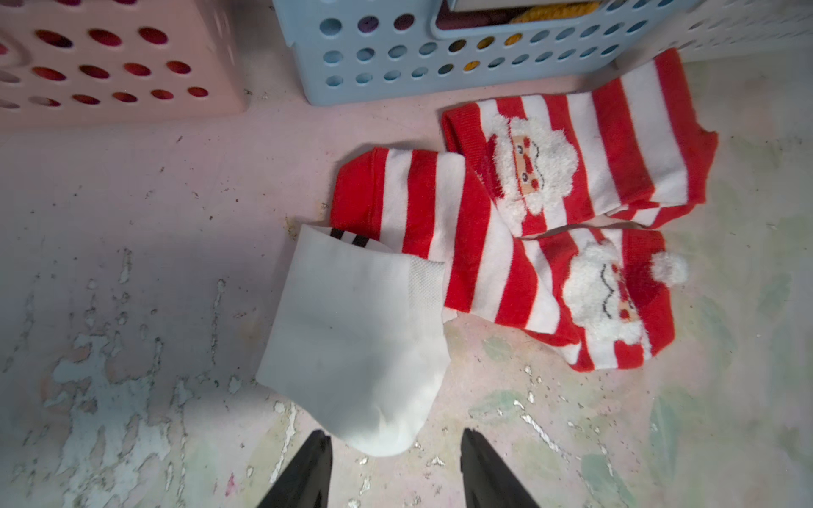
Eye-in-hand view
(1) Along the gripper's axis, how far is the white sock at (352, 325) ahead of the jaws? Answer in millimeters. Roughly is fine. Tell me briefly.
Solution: 47 mm forward.
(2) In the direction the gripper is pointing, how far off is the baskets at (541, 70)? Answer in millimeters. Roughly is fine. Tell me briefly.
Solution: 133 mm from the fingertips.
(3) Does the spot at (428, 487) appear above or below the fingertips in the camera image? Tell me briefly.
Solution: The spot at (428, 487) appears below the fingertips in the camera image.
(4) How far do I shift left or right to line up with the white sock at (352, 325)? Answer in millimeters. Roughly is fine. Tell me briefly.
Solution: Approximately 22 mm to the left.
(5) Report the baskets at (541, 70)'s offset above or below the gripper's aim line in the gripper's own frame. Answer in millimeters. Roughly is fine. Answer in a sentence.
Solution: Shift 110 mm up.
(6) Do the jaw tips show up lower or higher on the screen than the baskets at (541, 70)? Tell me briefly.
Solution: In the picture, the jaw tips appear lower than the baskets at (541, 70).
